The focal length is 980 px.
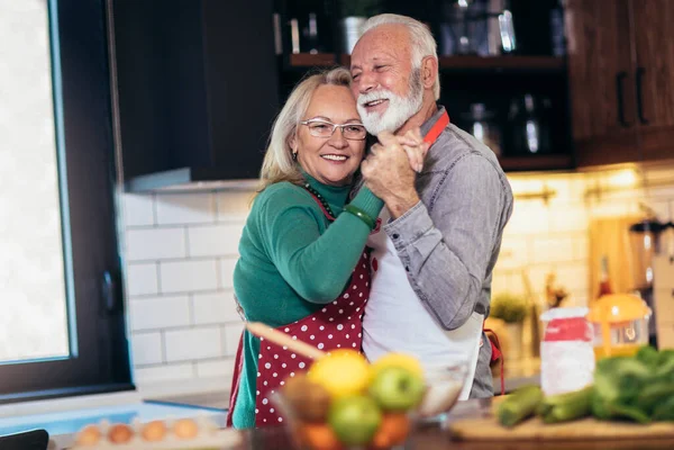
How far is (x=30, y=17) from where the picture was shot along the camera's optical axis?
11.4 feet

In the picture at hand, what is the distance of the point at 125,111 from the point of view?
3471 millimetres

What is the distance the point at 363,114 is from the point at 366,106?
0.02 m

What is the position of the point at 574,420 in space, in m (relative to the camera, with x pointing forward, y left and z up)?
(1.55, -0.37, -0.31)

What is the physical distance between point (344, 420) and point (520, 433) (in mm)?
381

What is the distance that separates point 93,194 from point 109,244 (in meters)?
0.19

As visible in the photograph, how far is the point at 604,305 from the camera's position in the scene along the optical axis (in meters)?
3.46

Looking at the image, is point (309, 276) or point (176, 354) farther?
point (176, 354)

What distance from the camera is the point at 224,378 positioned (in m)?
3.46

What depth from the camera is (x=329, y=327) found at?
85.4 inches

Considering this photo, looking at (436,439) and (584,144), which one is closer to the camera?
(436,439)

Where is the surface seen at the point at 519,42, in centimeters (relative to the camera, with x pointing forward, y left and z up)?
(418, -77, 77)

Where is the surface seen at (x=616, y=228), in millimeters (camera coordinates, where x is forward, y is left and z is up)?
(4234, -1201, -17)

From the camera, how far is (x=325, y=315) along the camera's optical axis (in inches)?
85.0

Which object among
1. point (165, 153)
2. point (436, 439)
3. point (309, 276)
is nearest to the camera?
point (436, 439)

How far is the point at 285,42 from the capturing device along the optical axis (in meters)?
3.35

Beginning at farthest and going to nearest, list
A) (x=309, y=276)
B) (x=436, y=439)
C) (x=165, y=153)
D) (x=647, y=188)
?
(x=647, y=188)
(x=165, y=153)
(x=309, y=276)
(x=436, y=439)

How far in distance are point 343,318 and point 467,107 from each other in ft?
6.81

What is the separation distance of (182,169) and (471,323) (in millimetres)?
1209

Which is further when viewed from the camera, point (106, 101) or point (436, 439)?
point (106, 101)

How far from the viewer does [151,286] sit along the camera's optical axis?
3477 mm

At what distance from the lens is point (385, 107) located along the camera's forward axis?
2260 mm

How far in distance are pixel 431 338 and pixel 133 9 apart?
1.91 m
